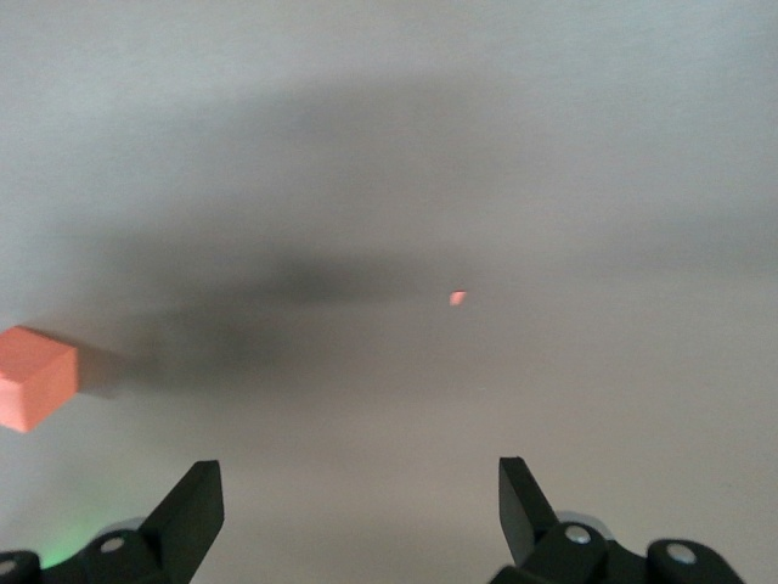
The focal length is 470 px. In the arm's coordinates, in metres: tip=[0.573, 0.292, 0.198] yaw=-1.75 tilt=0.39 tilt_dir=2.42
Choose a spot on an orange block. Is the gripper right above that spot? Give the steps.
Orange block: at (39, 365)
Spot straight below the gripper: (432, 256)
Offset right in the image ≈ -0.342 m
Offset up in the image ≈ -0.112 m
Image right, in the arm's axes = (cos(yaw), sin(yaw)) = (cos(-1.75), sin(-1.75)) = (-0.178, -0.984)
Image up, in the arm's axes = (-sin(yaw), cos(yaw)) = (0.984, -0.178)
Move = offset right * image right + offset up * image up = -0.342 * (-0.178, -0.984) + (-0.112) * (0.984, -0.178) = (-0.049, 0.356) m
New position = tip + move = (0.573, 0.292) + (-0.049, 0.356) = (0.524, 0.648) m
Distance to move = sqrt((-0.049)^2 + 0.356^2) = 0.359 m
Lined up (within 0.02 m)? 0.359 >= 0.02, so no
